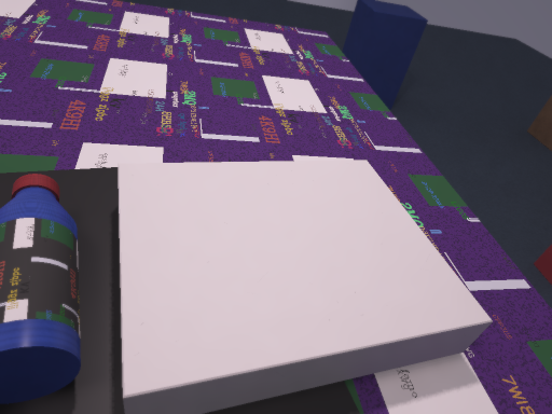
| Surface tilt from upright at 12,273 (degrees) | 85° |
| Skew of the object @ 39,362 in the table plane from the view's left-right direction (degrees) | 69° |
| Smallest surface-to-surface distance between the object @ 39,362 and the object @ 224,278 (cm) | 2 centimeters |
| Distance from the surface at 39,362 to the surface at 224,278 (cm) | 10 centimeters |
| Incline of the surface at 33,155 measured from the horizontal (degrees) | 0° |
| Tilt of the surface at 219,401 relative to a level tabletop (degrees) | 90° |
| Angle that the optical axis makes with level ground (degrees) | 39° |
